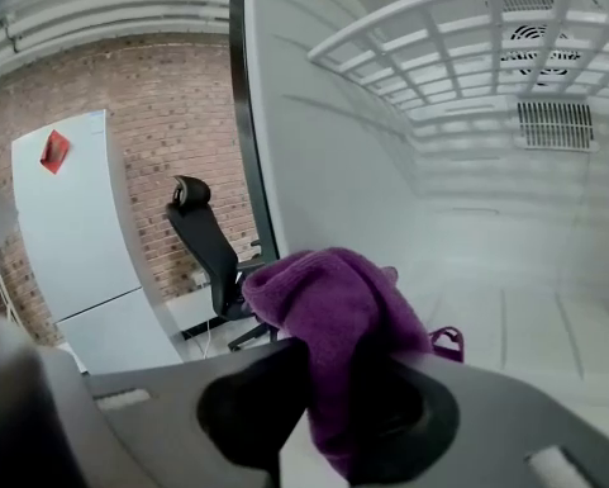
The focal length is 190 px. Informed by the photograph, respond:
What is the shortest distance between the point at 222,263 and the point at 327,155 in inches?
39.75

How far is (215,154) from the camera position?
134.5cm

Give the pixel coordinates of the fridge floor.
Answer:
(553,344)

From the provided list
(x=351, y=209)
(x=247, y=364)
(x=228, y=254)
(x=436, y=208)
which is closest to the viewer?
(x=247, y=364)

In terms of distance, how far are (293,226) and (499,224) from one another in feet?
0.761

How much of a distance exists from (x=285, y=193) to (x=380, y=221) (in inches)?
3.85

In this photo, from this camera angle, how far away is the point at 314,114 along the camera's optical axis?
103 millimetres

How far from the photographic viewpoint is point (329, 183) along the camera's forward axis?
0.116 metres

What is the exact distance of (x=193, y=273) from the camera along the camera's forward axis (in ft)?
4.507

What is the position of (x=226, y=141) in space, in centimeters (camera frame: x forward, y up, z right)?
(136.6, 79.3, -62.5)

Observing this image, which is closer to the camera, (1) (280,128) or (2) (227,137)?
(1) (280,128)

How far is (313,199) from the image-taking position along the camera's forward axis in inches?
4.27

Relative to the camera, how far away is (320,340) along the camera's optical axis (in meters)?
0.081

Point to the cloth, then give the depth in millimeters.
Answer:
(332, 299), 85 millimeters

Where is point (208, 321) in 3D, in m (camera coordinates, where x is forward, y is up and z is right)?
(1.396, -0.601, -0.770)

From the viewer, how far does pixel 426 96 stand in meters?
0.138

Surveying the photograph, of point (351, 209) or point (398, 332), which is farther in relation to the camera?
point (351, 209)

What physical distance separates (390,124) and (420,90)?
0.147 feet

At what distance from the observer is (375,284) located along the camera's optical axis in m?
0.087
